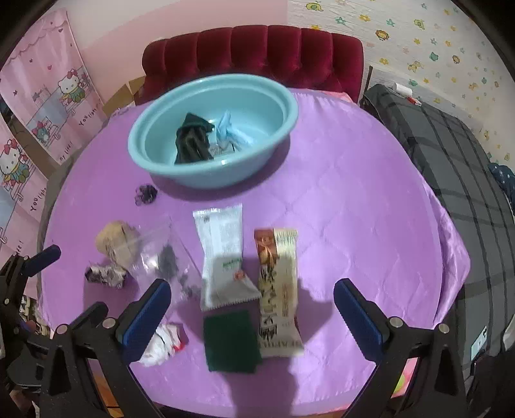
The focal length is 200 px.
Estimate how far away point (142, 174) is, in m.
0.332
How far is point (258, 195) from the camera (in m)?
0.296
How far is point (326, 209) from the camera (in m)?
0.275
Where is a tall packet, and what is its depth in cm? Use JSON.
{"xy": [279, 337], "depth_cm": 19.1}
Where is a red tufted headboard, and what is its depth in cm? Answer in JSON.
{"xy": [304, 58], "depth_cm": 73.7}
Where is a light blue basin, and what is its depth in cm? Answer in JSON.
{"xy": [261, 106], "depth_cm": 32.7}
